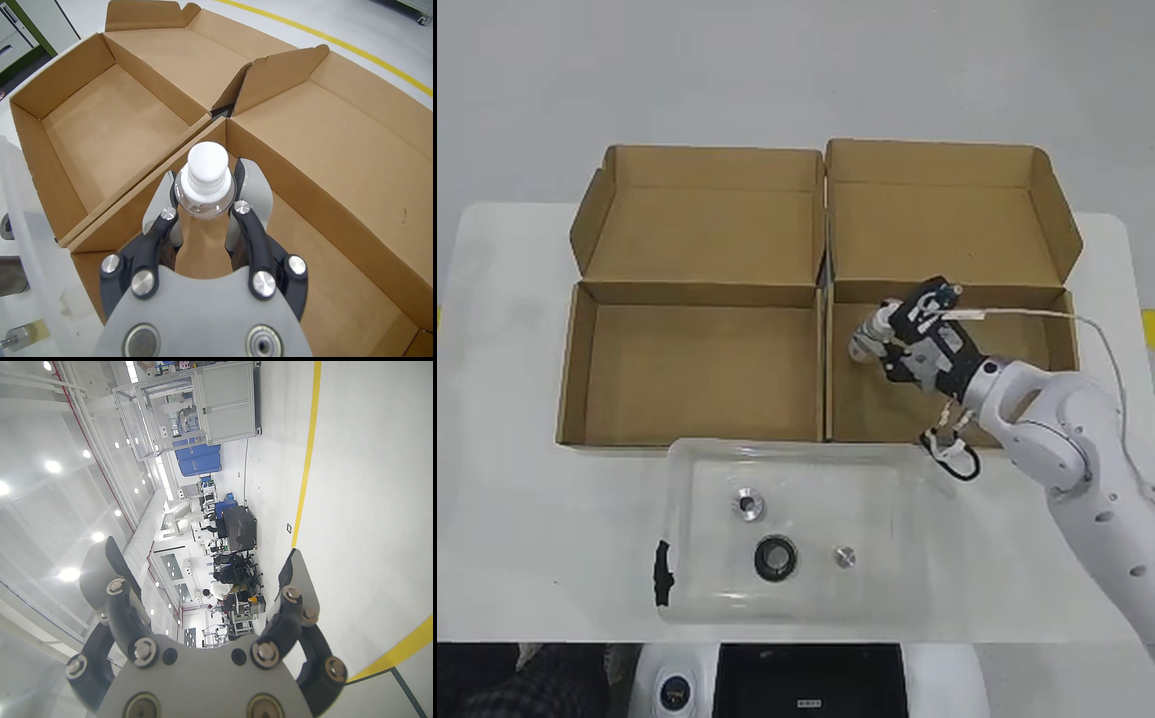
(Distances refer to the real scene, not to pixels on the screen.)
### Measure how far the point at (x=217, y=195) and the point at (x=291, y=238) are from each other.
15.0 centimetres

### How far off is the point at (x=217, y=195) from whoever took this picture?
9.0 centimetres

### Along the viewing direction, how far away is the point at (x=295, y=141)?
16.8 centimetres

### how far away is the point at (x=291, y=238) from the camera in this shot
18.6 centimetres

### Quick sanity check: the point at (x=264, y=116) more than 8 centimetres out from the camera?
Yes

### Which has more distance from the camera: the point at (x=146, y=147) or the point at (x=73, y=212)?
The point at (x=146, y=147)

